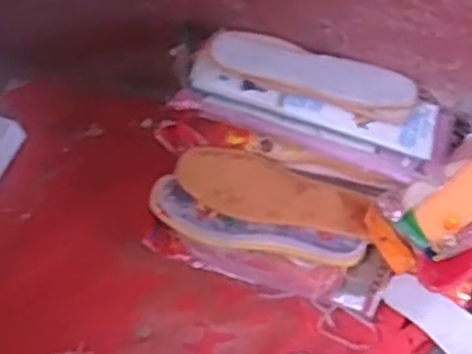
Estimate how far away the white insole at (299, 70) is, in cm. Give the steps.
Endpoints: (205, 43), (414, 106)
True size ≈ 24.9 cm
Size in pixels = √((414 − 205)² + (106 − 43)²) = 218 px
Focal length ≈ 760 px
Distance from the camera = focal length × true size ÷ size in pixels = 760 × 24.9 ÷ 218 = 86.8 cm
